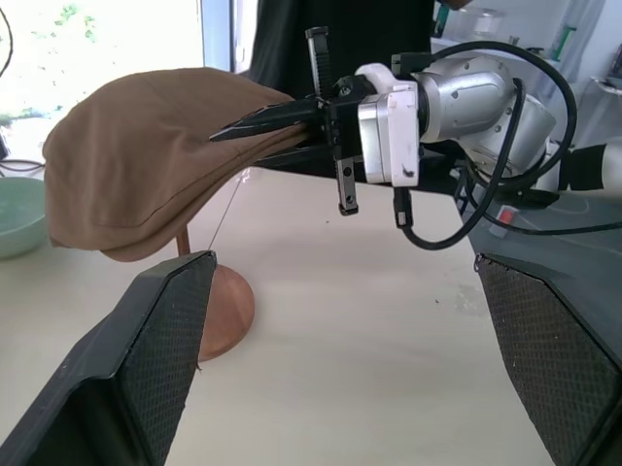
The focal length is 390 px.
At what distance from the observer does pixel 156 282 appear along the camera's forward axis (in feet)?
0.244

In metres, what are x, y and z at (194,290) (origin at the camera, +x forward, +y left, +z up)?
(0.088, 0.027, -0.013)

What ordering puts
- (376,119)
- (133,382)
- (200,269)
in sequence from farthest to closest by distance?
(376,119)
(200,269)
(133,382)

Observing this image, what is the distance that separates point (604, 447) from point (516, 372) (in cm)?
2.1

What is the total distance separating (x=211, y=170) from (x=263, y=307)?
0.224 meters

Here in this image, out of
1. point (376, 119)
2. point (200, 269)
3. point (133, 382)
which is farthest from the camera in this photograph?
point (376, 119)

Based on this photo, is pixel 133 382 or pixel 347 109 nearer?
pixel 133 382

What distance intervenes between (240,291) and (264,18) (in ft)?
1.932

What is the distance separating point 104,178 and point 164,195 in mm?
47

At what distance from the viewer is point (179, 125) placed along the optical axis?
0.896ft

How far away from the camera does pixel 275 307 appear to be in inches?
17.51

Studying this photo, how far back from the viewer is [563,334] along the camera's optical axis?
69 millimetres

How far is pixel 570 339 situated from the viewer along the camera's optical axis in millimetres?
68

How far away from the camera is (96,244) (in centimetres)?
28.0

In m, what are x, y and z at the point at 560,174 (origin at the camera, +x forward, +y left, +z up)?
(0.373, -0.246, 0.060)

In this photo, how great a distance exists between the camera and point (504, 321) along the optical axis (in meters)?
0.090

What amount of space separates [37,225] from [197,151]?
312 mm

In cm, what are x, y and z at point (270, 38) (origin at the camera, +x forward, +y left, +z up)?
(76.3, 8.1, 39.5)

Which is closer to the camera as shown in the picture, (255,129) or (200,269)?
(200,269)

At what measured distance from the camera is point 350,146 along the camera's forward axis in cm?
26.5

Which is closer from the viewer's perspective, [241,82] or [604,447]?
[604,447]

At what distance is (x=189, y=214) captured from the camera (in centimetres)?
27.3
